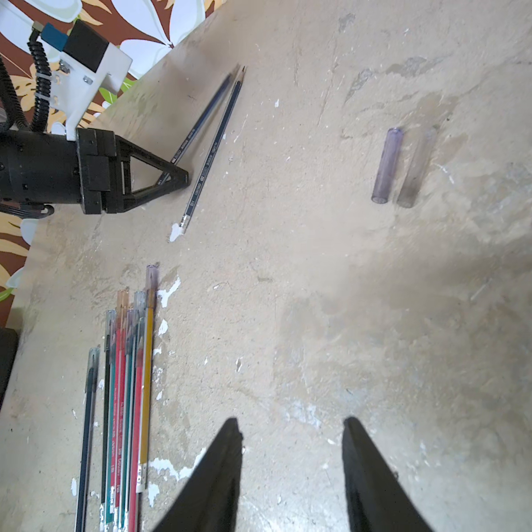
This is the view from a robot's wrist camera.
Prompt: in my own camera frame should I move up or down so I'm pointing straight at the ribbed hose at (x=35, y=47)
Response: up

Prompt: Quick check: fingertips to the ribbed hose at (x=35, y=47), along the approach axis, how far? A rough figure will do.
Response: 223 mm

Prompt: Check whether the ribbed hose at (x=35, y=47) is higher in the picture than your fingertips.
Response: yes

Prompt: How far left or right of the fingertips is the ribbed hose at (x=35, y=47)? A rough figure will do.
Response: 207 mm to the left

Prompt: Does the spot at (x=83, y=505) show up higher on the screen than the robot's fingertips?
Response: no

